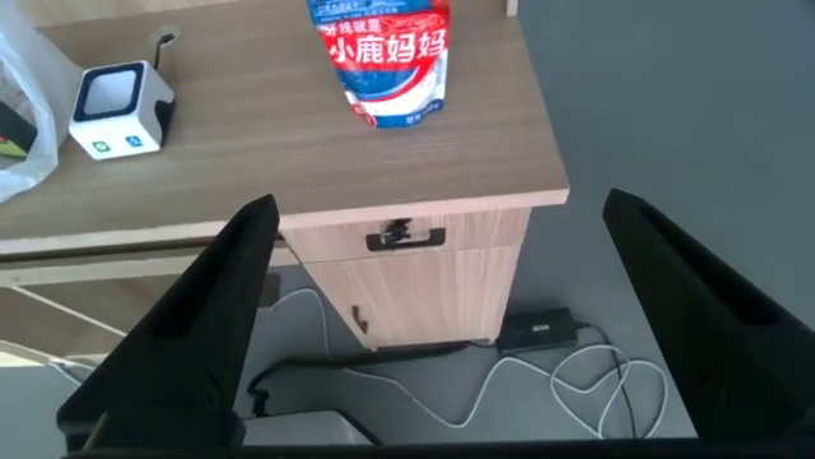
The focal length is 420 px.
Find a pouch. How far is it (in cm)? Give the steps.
Location: (382, 58)
Endpoints: (333, 64), (447, 64)
Span in pixels = 447 - 333 = 114 px
True span ≈ 13.5 cm
Distance from the camera = focal length × true span / span in pixels = 420 × 13.5 / 114 = 49.7 cm
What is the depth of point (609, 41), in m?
1.671
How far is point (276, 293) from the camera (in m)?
1.224
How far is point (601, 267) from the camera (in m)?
1.174
